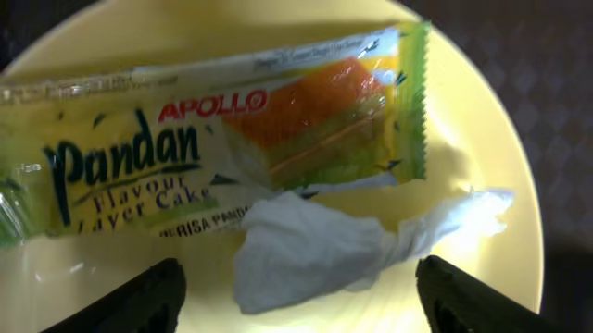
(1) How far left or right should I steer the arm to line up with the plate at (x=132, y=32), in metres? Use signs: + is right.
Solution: -0.048
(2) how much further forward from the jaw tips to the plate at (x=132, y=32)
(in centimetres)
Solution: 2.5
